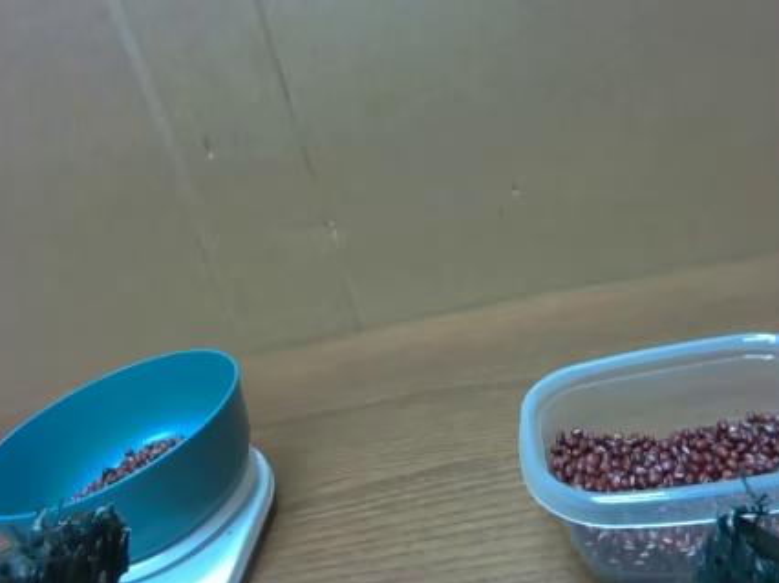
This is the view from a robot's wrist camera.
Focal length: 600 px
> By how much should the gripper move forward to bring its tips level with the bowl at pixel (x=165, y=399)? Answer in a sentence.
Measured along the approach axis, the fingertips are short of the bowl at pixel (x=165, y=399) by 12.3 in.
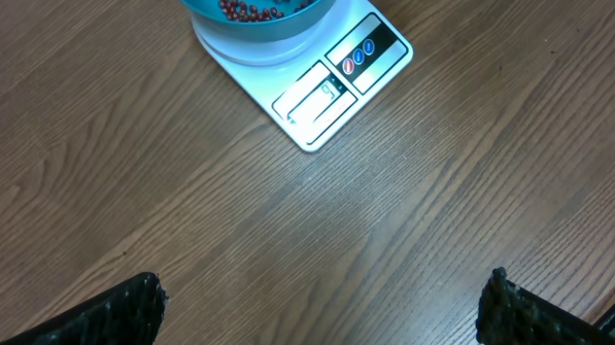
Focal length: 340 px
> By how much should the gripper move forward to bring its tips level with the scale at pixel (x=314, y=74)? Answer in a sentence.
Measured along the approach axis, the fingertips are short of the scale at pixel (x=314, y=74) by 10.6 in.
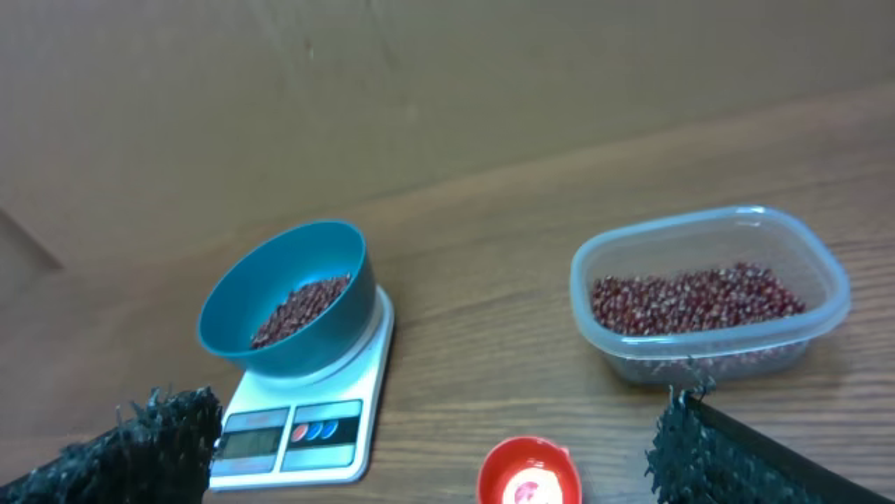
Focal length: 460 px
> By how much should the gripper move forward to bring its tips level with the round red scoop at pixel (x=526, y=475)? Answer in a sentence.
Measured along the approach axis, the fingertips are short of the round red scoop at pixel (x=526, y=475) by 5.4 in.
